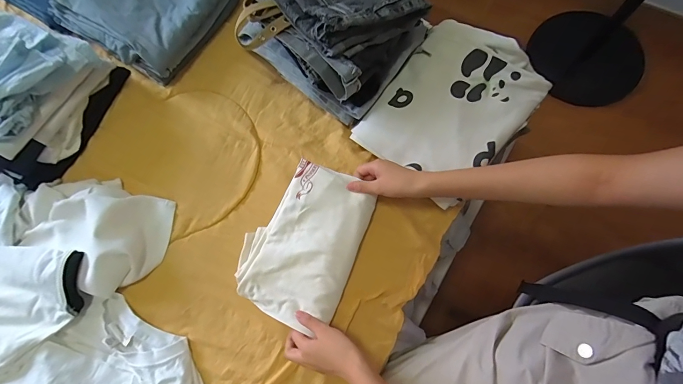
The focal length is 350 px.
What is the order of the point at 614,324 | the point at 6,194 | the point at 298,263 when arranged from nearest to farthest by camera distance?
the point at 614,324 < the point at 298,263 < the point at 6,194

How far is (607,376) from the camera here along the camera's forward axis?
38.6 centimetres

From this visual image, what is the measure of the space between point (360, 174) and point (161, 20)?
0.466 m

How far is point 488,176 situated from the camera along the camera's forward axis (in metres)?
0.476

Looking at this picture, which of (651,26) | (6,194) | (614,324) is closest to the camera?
(614,324)

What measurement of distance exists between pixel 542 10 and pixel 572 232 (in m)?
0.772

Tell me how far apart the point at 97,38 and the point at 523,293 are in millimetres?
876

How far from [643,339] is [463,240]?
269 millimetres

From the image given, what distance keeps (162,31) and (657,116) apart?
4.885 feet

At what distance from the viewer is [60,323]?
532 mm

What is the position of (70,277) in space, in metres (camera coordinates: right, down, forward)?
(-0.417, 0.132, 0.538)

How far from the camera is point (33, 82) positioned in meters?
0.547

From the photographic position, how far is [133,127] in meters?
0.657

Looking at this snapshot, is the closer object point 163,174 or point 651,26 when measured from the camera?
point 163,174

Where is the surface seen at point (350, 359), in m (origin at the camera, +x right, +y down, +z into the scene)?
(0.011, 0.219, 0.455)

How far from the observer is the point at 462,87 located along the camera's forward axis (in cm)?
54.8

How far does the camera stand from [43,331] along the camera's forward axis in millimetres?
525

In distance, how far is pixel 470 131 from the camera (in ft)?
1.771

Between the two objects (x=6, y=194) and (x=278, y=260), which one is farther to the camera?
(x=6, y=194)

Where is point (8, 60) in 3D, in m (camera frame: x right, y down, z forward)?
(-0.520, -0.205, 0.544)

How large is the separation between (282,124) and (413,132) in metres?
0.241

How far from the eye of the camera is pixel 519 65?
542 mm

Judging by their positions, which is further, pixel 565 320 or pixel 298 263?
pixel 298 263
